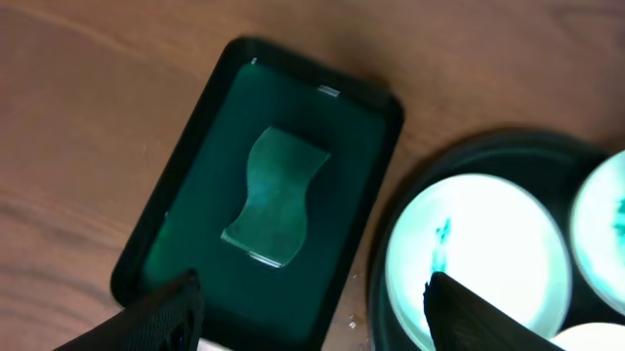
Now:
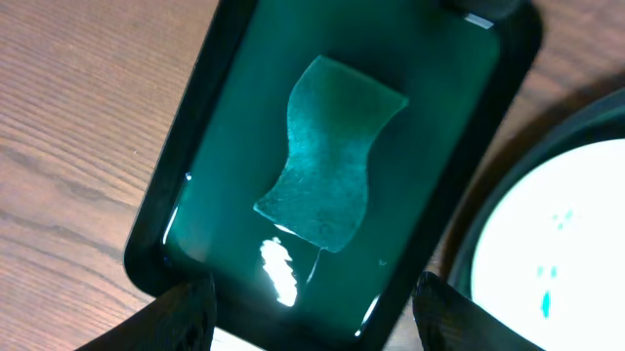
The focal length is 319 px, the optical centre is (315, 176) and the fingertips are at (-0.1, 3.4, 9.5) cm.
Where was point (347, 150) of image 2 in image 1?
[291, 189]
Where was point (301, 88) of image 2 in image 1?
[257, 147]
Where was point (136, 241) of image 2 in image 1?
[122, 267]
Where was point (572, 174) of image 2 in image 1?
[443, 198]
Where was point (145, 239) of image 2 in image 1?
[129, 267]
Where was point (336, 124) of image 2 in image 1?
[282, 171]
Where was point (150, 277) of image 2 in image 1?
[130, 297]
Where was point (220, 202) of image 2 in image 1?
[192, 235]
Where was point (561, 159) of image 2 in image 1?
[432, 189]
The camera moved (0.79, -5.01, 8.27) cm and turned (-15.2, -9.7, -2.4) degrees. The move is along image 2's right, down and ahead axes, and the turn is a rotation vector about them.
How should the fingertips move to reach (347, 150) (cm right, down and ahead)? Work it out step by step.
Same point in image 1: (291, 189)
Lens distortion: small
Corrected for the turn = (291, 189) rotated by (15.2, 9.7, 2.4) degrees = (347, 103)
Disparity in y = 103 − 150 = -47 px
Pixels from centre = 103 − 176 = -73 px
Depth = (focal length × move down − pixels from centre × move ahead) / disparity = (319 × (-5.01) − (-73) × 8.27) / (-47) = (-1598.19 − (-603.71)) / (-47) = -994.48 / (-47) = 21.2 cm
Right of the camera = (x − centre x) × depth / focal length = (347 − 315) × 21.2 / 319 = 2.1 cm
Down from the camera = (y − centre y) × depth / focal length = (150 − 176) × 21.2 / 319 = -1.7 cm
Offset = (right, down, depth) − fingertips = (2.1, -1.7, 21.2) − (-0.1, 3.4, 9.5) = (2.2, -5.1, 11.7) cm
Would the fingertips close on that exact spot? no
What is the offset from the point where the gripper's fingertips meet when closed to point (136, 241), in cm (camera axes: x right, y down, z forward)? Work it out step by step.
Same point in image 1: (122, 267)
Lens distortion: small
Corrected for the turn = (122, 267) rotated by (15.2, 9.7, 2.4) degrees = (193, 170)
Disparity in y = 170 − 241 = -71 px
Pixels from centre = 170 − 176 = -6 px
Depth = (focal length × move down − pixels from centre × move ahead) / disparity = (319 × (-5.01) − (-6) × 8.27) / (-71) = (-1598.19 − (-49.62)) / (-71) = -1548.57 / (-71) = 21.8 cm
Right of the camera ≈ -12.4 cm
Down from the camera ≈ 4.5 cm
Offset = (right, down, depth) − fingertips = (-12.4, 4.5, 21.8) − (-0.1, 3.4, 9.5) = (-12.3, 1.1, 12.3) cm
Would the fingertips close on that exact spot? no
